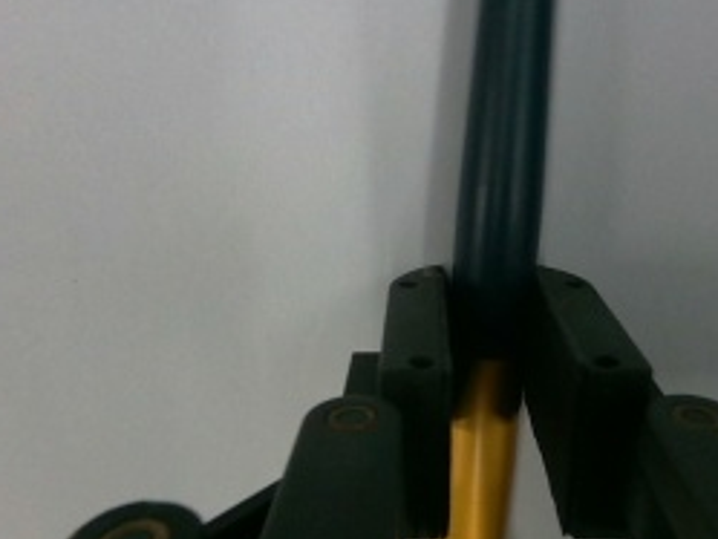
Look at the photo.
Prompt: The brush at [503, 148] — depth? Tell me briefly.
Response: The depth of the brush at [503, 148] is 81 millimeters.

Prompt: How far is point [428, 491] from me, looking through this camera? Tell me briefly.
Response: The depth of point [428, 491] is 70 millimeters.

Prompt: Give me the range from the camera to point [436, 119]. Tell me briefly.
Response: In camera coordinates, point [436, 119] has a depth of 94 millimeters.

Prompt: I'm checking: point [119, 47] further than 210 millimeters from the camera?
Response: No

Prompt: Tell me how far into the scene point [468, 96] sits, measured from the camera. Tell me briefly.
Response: From the lens, point [468, 96] is about 91 millimeters away.

